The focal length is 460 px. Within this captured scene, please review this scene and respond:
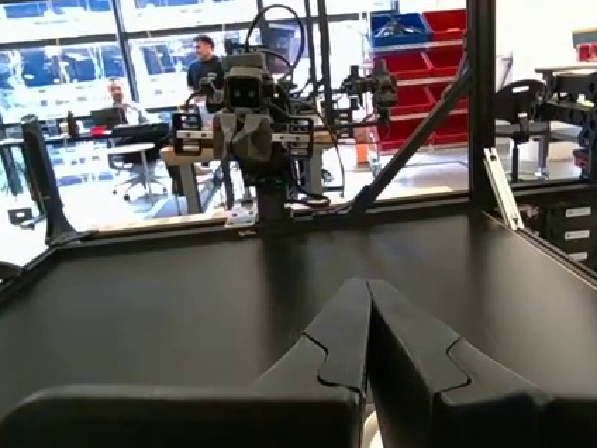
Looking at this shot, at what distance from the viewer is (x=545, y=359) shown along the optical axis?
343mm

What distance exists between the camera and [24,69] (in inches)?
150.83

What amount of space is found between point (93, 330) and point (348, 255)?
31.0 centimetres

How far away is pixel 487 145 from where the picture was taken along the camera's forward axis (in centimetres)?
73.4

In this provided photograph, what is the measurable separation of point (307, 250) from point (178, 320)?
206 millimetres

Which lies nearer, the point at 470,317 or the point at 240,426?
the point at 240,426

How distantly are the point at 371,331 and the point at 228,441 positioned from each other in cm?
5.0

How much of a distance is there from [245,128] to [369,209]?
0.292 m

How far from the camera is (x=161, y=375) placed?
41.3 centimetres

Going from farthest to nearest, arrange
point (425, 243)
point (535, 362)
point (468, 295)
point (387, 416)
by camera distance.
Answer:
point (425, 243), point (468, 295), point (535, 362), point (387, 416)

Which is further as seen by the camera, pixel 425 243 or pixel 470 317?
pixel 425 243

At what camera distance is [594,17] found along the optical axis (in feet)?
10.430

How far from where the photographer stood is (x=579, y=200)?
2.587ft

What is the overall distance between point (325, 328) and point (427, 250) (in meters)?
0.524

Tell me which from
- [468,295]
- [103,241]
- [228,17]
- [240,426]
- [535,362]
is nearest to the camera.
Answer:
[240,426]

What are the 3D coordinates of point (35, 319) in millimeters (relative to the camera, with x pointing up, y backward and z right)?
(-114, -562, -312)

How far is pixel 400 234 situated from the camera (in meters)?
0.636

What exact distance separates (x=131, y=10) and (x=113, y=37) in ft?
0.862

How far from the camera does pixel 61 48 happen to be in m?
3.801

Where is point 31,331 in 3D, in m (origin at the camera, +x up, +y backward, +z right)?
(-0.122, -0.532, -0.300)

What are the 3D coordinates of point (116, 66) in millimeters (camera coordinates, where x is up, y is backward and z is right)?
(1295, -3837, -1493)

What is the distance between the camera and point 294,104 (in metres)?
0.613

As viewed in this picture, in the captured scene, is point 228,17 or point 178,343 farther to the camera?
point 228,17
